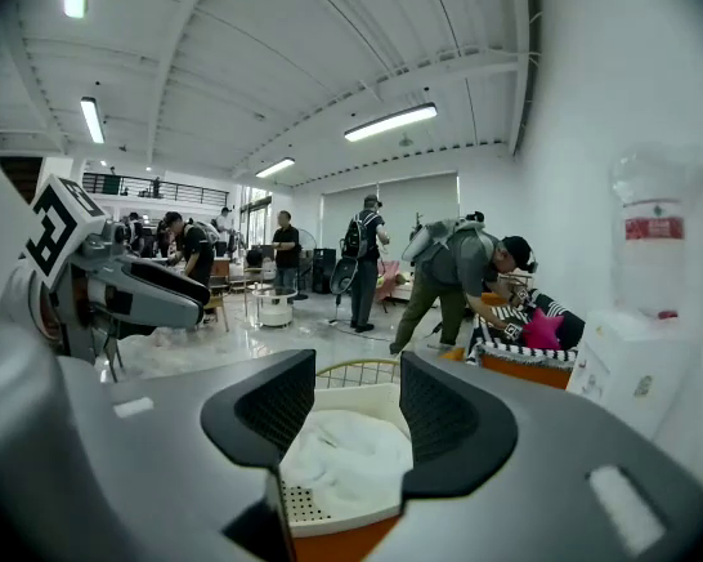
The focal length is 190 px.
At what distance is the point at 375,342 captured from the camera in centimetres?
214.9

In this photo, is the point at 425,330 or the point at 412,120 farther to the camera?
the point at 425,330

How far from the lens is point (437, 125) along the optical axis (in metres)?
2.10

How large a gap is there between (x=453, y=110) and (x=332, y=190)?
10.410 ft

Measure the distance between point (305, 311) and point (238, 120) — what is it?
10.175 ft

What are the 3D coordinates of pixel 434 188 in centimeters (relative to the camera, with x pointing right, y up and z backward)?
(153.4, 167.5, -313.9)

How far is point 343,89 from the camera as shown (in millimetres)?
1581

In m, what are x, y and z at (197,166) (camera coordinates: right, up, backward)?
(-3.444, 2.397, -3.195)

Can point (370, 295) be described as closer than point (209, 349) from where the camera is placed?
No

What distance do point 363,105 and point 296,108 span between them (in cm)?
88.9

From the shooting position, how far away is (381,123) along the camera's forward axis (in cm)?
174.0

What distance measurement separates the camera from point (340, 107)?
6.081 ft

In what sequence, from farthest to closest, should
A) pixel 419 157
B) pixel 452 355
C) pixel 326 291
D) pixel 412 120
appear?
1. pixel 326 291
2. pixel 419 157
3. pixel 412 120
4. pixel 452 355

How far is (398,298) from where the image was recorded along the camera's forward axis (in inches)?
144.12

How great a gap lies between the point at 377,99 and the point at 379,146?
1.46 metres

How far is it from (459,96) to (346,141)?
73.67 inches

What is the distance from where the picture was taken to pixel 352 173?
4015 mm

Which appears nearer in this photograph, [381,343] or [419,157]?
[381,343]

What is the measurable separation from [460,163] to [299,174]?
3.57m

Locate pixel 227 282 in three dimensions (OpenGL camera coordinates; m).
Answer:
(-2.884, -0.099, -4.117)

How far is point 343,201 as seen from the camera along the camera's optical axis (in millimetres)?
4298

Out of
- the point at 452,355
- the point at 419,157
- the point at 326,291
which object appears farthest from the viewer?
the point at 326,291

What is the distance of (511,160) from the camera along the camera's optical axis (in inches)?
84.61
